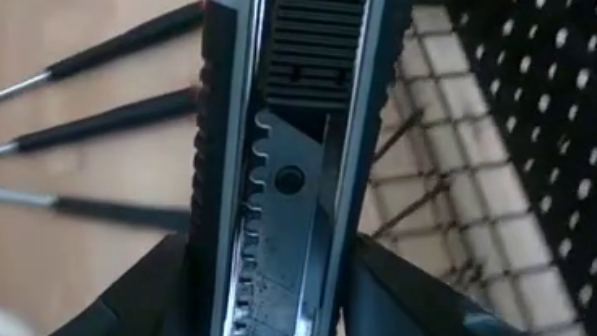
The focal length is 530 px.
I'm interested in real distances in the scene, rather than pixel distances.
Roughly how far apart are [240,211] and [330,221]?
16 millimetres

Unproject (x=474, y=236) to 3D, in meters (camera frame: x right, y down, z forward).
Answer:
(0.105, 0.042, 0.340)

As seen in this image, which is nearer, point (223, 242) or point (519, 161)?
point (223, 242)

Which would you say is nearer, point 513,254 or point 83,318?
point 83,318

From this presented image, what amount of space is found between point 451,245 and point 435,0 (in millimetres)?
173

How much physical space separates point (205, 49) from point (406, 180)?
26.5 centimetres

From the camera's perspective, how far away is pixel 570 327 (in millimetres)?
320

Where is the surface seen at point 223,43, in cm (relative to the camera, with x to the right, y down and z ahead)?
(-1.3, -2.0, 8.4)

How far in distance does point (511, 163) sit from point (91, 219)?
0.249 meters

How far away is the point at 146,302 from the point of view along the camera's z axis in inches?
2.78

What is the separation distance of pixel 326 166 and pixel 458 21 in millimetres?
306

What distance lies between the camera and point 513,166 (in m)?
0.338

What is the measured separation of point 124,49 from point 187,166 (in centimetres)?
8.0

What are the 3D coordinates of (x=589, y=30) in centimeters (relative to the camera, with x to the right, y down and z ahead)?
(14.3, -6.9, 28.3)

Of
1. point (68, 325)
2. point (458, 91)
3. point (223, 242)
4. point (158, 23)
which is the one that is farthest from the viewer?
point (458, 91)

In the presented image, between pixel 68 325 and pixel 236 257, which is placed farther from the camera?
pixel 236 257

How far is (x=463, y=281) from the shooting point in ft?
1.065

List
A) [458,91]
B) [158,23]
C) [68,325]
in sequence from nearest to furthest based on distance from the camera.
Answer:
1. [68,325]
2. [158,23]
3. [458,91]

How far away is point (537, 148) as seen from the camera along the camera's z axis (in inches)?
12.65

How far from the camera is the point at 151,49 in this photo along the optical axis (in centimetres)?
30.9

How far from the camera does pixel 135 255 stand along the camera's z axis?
0.849 ft

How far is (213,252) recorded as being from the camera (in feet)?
0.307

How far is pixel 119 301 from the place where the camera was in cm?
7.0
